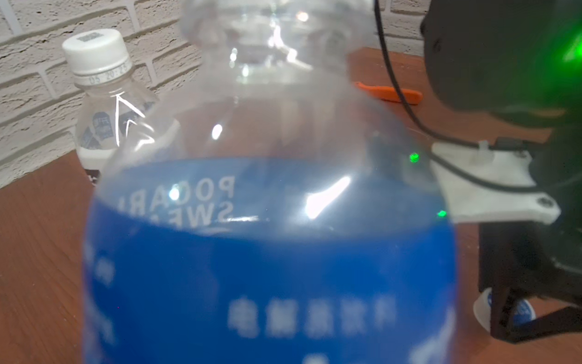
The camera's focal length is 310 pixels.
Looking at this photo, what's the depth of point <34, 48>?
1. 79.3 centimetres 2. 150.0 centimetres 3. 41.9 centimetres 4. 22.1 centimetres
3
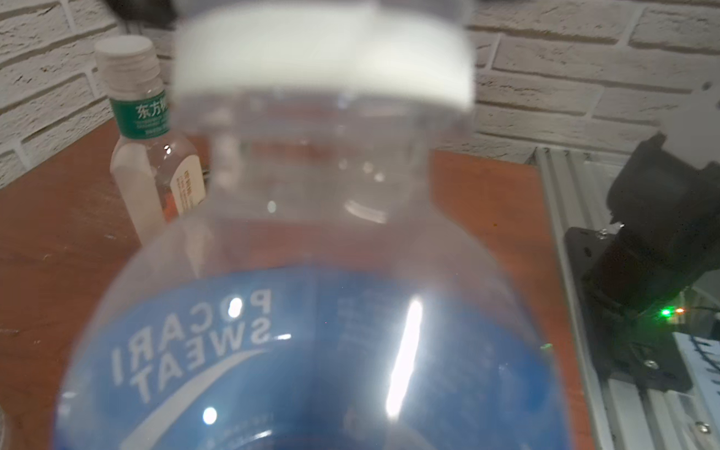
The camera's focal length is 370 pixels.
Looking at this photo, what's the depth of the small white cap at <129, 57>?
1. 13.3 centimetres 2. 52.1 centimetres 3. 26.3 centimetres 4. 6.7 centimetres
3
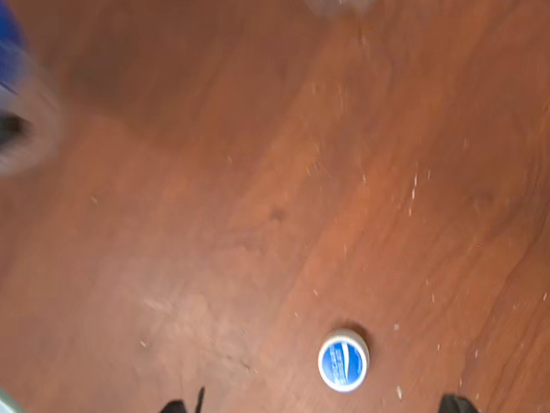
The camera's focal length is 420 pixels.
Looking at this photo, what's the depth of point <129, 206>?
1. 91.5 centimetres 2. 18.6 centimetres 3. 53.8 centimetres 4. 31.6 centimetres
4
